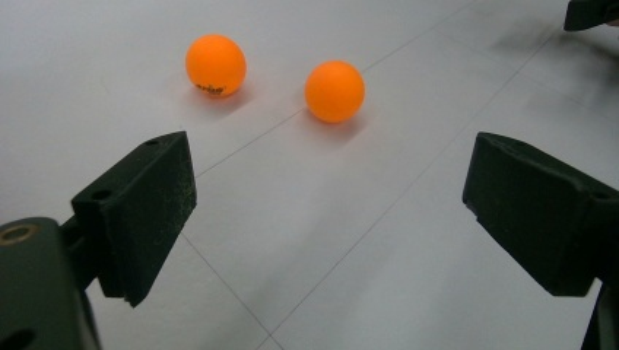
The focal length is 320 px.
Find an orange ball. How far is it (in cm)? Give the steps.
Location: (215, 64)
Opposite edges: (195, 84), (236, 44)
Size in the image = √((236 − 195)² + (84 − 44)²) = 57 px
Actual size ≈ 3.8 cm
Distance = focal length × actual size ÷ size in the image = 320 × 3.8 ÷ 57 = 21.3 cm
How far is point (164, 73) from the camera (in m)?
0.237
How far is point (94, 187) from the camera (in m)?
0.067
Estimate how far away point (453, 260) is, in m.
0.171
